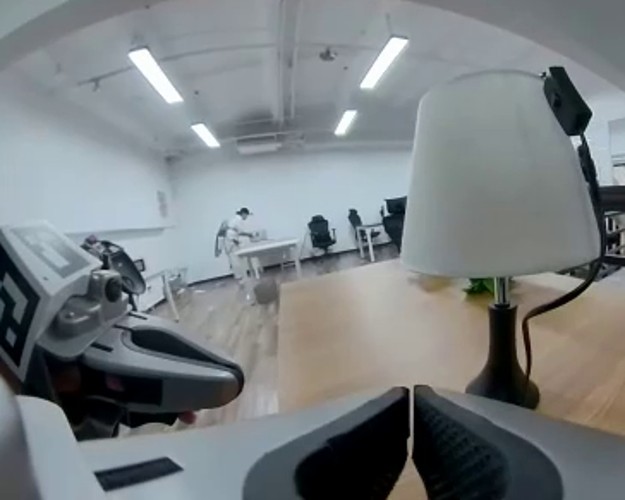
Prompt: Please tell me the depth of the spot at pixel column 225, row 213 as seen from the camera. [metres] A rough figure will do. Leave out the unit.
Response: 6.5

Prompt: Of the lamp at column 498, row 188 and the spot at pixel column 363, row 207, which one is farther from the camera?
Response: spot at pixel column 363, row 207

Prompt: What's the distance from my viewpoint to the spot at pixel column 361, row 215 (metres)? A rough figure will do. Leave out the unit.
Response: 6.3

